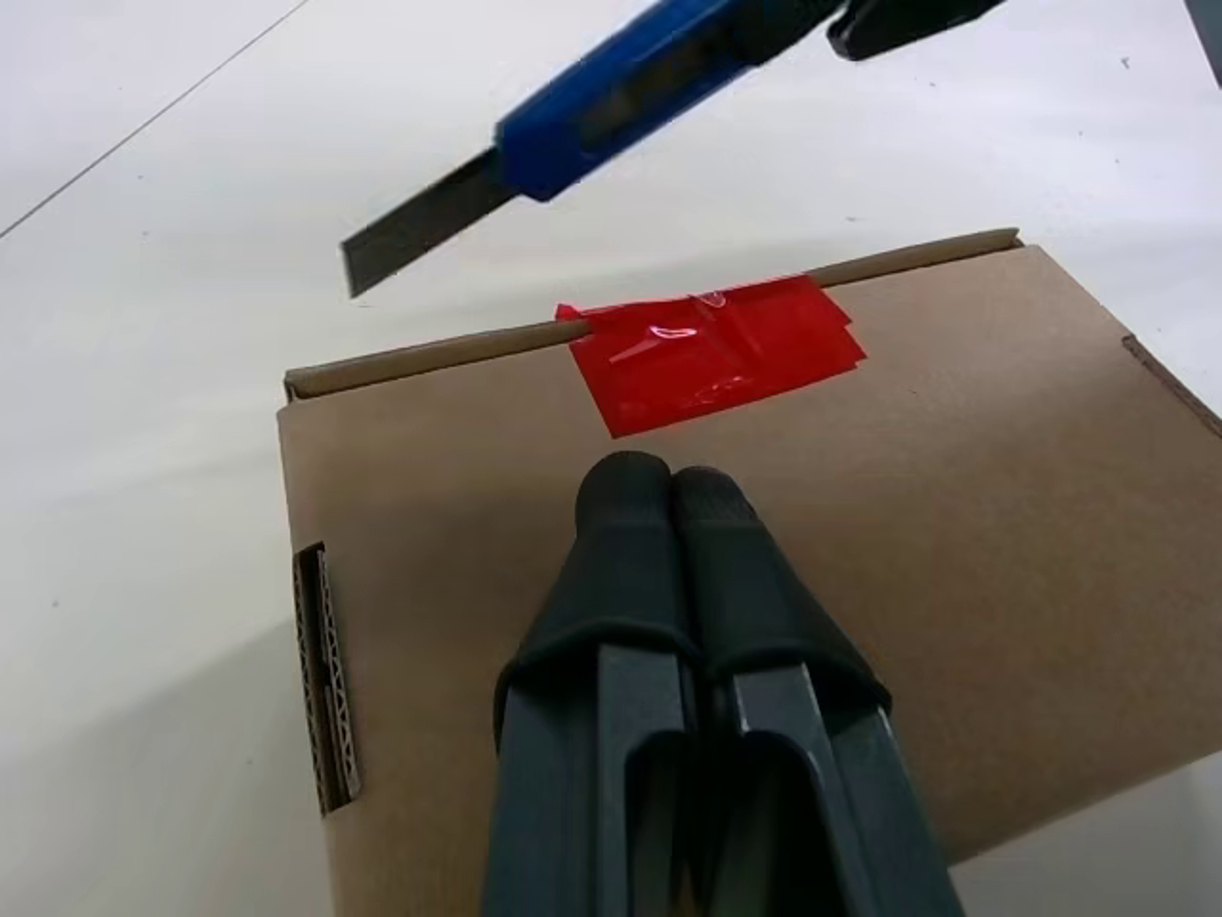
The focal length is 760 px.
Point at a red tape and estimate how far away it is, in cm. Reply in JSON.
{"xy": [711, 348], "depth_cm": 13.9}
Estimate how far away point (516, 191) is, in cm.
10.6
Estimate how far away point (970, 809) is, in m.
0.088
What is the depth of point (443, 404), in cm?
12.7
